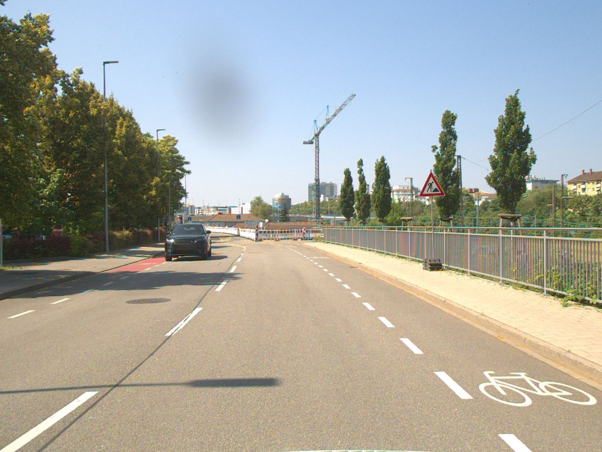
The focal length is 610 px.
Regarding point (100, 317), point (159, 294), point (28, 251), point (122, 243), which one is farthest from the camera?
point (122, 243)

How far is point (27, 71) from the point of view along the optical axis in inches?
789

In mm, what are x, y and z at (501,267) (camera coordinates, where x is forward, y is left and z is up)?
(14815, -4903, -974)

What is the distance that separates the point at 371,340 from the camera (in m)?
8.28

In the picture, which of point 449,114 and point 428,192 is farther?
point 449,114

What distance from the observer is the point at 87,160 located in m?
33.9

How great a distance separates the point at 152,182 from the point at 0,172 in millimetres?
36899

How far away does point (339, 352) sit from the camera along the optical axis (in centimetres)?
746

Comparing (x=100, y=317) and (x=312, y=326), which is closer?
(x=312, y=326)

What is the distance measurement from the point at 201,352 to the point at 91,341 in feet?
6.07

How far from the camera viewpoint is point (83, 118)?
33793 mm

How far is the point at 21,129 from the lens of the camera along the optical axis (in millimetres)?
19627

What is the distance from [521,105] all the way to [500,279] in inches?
210

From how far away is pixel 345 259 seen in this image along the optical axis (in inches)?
1096

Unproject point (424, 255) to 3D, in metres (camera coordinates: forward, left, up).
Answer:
(22.45, -4.54, -1.04)

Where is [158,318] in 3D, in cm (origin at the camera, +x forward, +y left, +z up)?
(1040, 238, -148)

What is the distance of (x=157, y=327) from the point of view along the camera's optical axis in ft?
30.9

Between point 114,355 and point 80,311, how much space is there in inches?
182

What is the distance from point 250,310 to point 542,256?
6143 mm

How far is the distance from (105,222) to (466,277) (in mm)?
31132

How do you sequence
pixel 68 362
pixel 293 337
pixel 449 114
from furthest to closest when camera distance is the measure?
pixel 449 114 > pixel 293 337 > pixel 68 362

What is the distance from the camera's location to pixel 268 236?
62.0m
